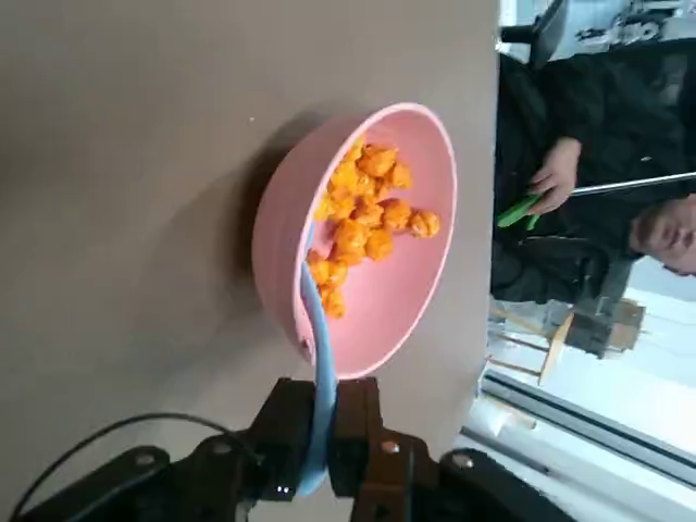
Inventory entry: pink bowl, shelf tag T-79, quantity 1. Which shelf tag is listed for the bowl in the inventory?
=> T-79
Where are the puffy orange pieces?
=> They are inside the pink bowl.
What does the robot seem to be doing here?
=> It seems to be scooping or stirring the orange pieces with a blue utensil.
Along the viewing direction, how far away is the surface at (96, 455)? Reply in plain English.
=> Somewhere near 16.9 cm.
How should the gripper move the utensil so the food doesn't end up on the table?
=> Slowly and gently, keeping it level.
